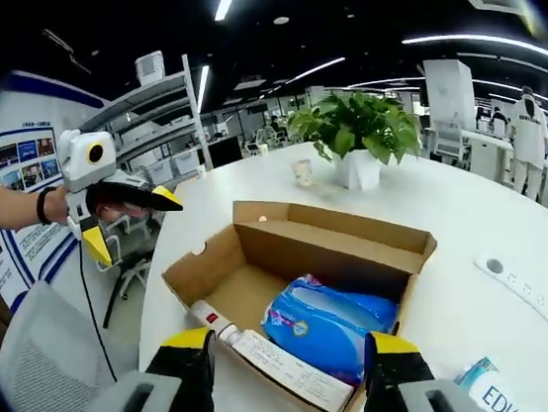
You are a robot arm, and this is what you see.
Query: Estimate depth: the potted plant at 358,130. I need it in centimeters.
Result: 49 centimeters.
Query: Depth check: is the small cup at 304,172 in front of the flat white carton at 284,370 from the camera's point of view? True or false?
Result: false
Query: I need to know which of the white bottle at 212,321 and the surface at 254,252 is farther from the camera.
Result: I'd go with the surface at 254,252.
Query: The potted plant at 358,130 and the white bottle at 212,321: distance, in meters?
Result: The distance is about 0.53 meters.
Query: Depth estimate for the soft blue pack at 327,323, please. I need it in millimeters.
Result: Estimated at 177 millimeters.
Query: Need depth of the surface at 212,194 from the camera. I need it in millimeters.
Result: It's about 909 millimeters away.
